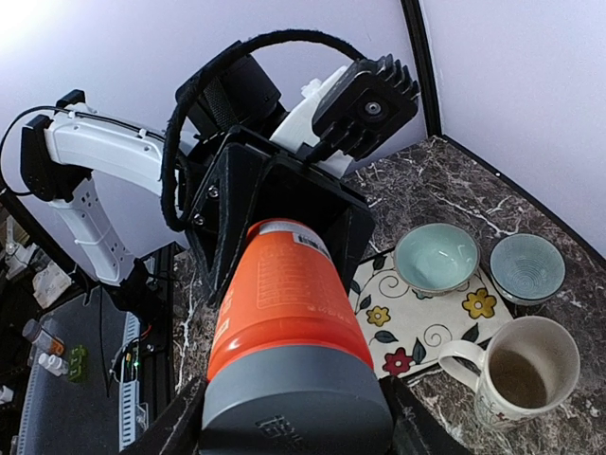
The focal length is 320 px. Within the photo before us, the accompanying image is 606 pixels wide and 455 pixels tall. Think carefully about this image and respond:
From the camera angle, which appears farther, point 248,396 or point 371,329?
point 371,329

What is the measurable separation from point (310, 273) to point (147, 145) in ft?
0.820

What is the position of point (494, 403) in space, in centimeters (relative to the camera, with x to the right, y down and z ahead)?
(17.5, 15.2, 21.8)

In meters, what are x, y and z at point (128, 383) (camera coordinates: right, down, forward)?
(-0.307, 0.286, 0.501)

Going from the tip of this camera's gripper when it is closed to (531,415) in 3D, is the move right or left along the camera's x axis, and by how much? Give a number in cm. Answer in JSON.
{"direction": "right", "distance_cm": 19.7}

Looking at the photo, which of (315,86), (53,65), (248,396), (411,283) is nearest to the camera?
(248,396)

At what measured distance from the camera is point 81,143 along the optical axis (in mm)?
285

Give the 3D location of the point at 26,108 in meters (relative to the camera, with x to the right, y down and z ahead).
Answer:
(-0.556, -0.248, 0.481)

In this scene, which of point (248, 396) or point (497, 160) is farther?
point (497, 160)

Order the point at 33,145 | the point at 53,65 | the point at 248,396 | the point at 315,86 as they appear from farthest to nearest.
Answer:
the point at 53,65 → the point at 33,145 → the point at 315,86 → the point at 248,396

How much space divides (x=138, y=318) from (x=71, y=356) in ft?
0.729

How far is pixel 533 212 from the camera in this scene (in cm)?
46.6

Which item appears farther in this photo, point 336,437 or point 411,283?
point 411,283

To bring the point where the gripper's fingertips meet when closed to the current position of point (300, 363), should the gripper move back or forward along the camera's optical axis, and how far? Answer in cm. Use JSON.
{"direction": "back", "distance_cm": 2.3}

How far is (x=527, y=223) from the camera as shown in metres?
0.458

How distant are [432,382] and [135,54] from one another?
72.5cm

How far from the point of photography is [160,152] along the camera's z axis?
28.2 centimetres

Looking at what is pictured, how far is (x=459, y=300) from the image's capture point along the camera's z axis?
41.1 centimetres

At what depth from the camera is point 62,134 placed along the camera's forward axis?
27.7 cm

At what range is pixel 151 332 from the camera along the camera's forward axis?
0.573 meters

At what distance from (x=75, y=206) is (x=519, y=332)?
1.775 feet

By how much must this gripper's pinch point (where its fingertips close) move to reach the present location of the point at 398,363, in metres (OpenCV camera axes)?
(0.134, 0.122, 0.287)

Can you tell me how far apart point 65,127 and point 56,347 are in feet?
1.961

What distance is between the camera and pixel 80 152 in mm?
291

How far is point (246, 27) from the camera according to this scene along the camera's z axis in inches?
21.23

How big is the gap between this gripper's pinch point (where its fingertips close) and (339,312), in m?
0.030

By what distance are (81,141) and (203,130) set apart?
14.8 cm
